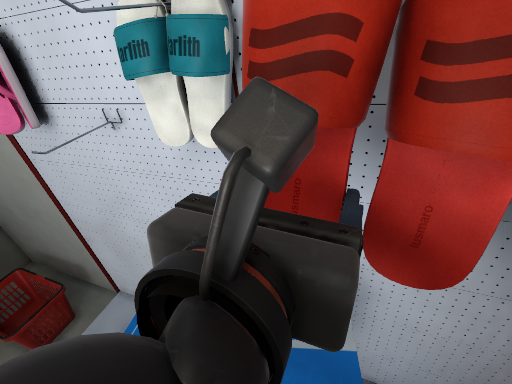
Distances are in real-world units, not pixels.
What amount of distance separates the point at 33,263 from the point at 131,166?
175.5cm

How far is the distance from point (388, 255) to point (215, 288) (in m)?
0.189

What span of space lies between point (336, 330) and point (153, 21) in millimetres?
505

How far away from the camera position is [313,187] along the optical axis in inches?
8.86

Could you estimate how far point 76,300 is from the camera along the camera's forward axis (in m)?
1.579

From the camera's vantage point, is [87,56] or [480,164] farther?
[87,56]

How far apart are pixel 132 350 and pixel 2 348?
2.005 metres

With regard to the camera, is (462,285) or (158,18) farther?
(462,285)

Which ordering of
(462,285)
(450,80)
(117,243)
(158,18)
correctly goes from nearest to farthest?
(450,80) < (158,18) < (462,285) < (117,243)

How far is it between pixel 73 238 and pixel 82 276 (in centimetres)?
45.1

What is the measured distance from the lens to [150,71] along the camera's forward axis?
0.450m

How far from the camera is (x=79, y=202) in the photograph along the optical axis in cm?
101.1

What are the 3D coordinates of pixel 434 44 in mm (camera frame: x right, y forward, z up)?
(103, 153, 85)

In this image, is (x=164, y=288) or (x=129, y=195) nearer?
(x=164, y=288)

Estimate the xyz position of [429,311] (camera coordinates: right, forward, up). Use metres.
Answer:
(0.423, 0.648, -0.291)

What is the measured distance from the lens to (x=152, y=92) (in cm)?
52.3

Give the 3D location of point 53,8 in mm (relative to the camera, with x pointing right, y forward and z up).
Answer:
(-422, 554, 382)

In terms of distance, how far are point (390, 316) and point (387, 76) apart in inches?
24.34

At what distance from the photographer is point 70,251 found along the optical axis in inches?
58.67

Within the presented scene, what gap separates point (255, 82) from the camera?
0.251 feet

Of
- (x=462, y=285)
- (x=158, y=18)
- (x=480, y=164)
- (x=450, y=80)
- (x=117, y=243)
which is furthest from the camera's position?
(x=117, y=243)

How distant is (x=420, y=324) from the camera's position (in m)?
0.687

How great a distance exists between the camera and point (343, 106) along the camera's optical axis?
167 millimetres
